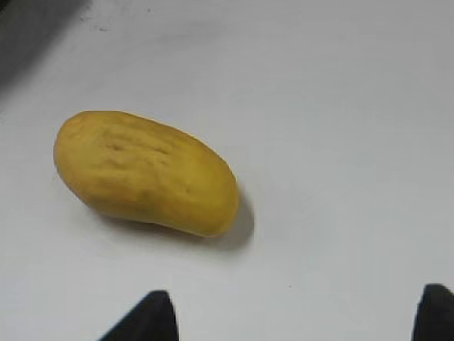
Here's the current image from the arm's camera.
the orange-yellow mango @ column 147, row 172 sideways correction = Left by 0.079 meters
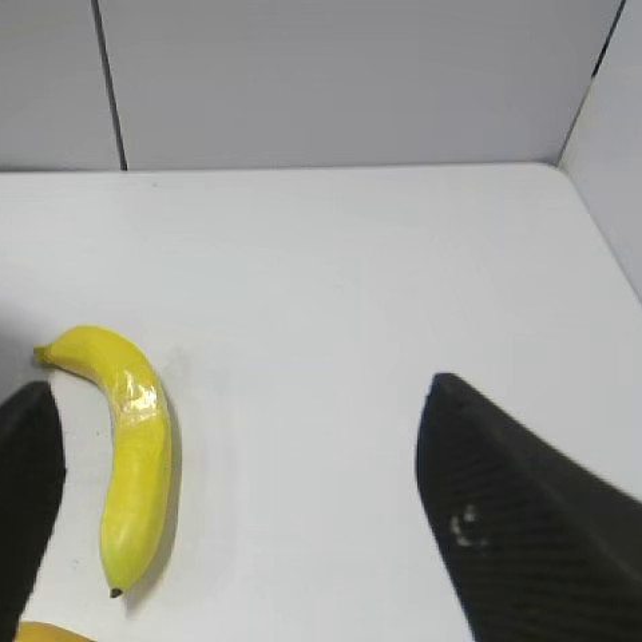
the banana @ column 130, row 448 sideways correction = Left by 0.059 meters
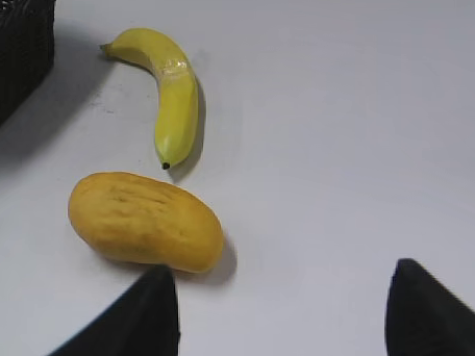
the basket @ column 2, row 46 sideways correction = Left by 0.206 meters
